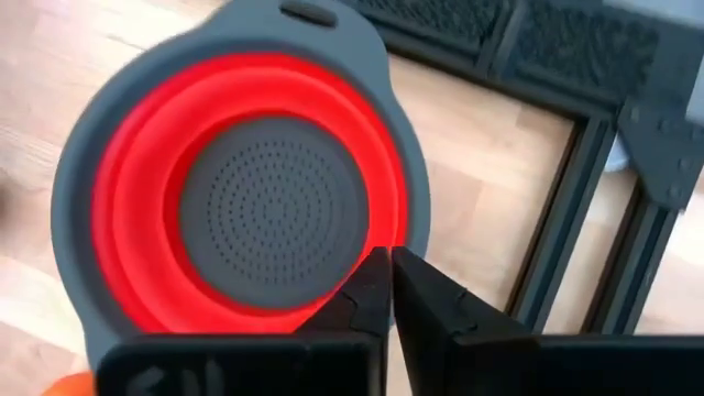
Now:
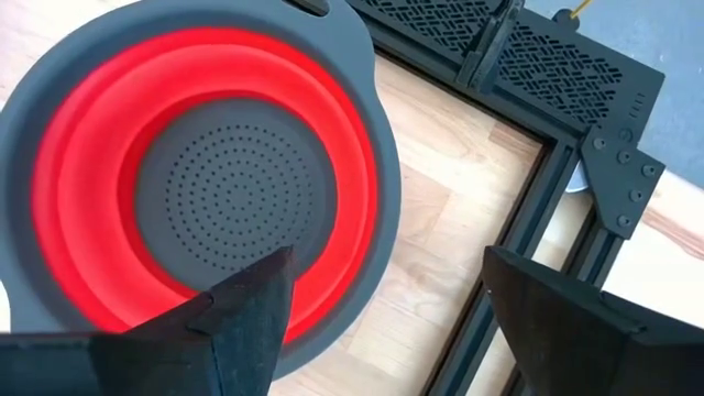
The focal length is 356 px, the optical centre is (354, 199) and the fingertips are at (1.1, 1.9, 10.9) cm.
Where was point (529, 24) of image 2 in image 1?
[547, 0]
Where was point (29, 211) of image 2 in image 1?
[91, 246]
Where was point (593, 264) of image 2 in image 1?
[645, 244]
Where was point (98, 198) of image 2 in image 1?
[148, 228]
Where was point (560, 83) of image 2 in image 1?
[589, 56]
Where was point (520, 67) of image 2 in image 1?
[543, 46]
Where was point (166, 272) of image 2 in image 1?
[216, 289]
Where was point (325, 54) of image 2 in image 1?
[339, 63]
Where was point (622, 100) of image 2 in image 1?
[661, 65]
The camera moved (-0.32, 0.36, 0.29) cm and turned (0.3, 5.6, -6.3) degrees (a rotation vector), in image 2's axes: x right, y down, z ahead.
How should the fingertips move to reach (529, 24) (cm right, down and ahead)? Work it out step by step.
Match in image 1: (547, 0)
Lens distortion: small
Corrected for the turn = (547, 0) rotated by (-0.3, -5.6, 6.3) degrees = (523, 31)
Disparity in y = 31 - 24 = 7 px, too small to triangulate
Estimated depth ≈ 25.5 cm
Right of the camera ≈ 12.7 cm
Down from the camera ≈ -12.7 cm
Offset = (right, down, depth) - fingertips = (12.7, -12.7, 25.5) - (1.1, 1.9, 10.9) = (11.6, -14.6, 14.6) cm
Is that point where the fingertips would close? no
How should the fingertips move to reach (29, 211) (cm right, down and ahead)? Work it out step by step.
Match in image 1: (91, 246)
Lens distortion: small
Corrected for the turn = (91, 246) rotated by (-0.3, -5.6, 6.3) degrees = (29, 218)
Disparity in y = 218 - 211 = 7 px, too small to triangulate
Estimated depth ≈ 18.0 cm
Right of the camera ≈ -16.7 cm
Down from the camera ≈ 0.6 cm
Offset = (right, down, depth) - fingertips = (-16.7, 0.6, 18.0) - (1.1, 1.9, 10.9) = (-17.8, -1.3, 7.1) cm
Is that point where the fingertips would close? no
